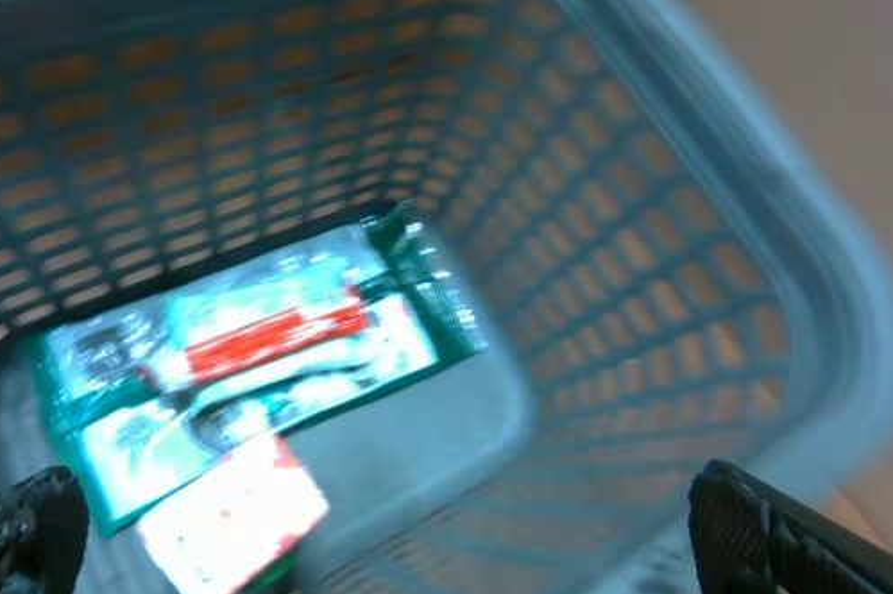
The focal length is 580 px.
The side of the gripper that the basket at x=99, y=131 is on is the left.
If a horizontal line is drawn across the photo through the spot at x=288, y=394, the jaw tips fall below it.
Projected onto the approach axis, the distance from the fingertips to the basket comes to 21.6cm.
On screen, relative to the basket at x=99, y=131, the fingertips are lower.
